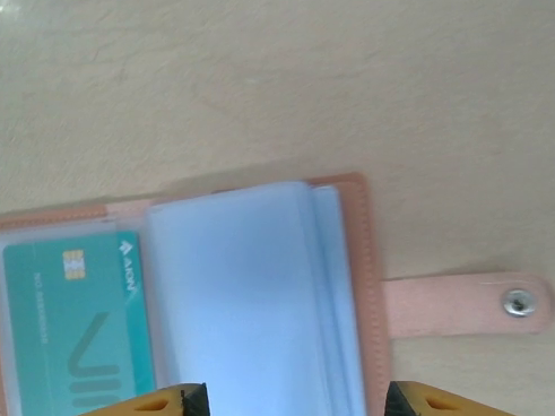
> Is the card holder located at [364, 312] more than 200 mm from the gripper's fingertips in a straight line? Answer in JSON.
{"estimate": false}
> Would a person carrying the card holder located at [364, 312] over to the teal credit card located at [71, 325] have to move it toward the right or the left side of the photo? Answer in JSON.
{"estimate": "left"}
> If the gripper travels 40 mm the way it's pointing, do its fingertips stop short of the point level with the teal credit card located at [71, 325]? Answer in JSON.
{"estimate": true}
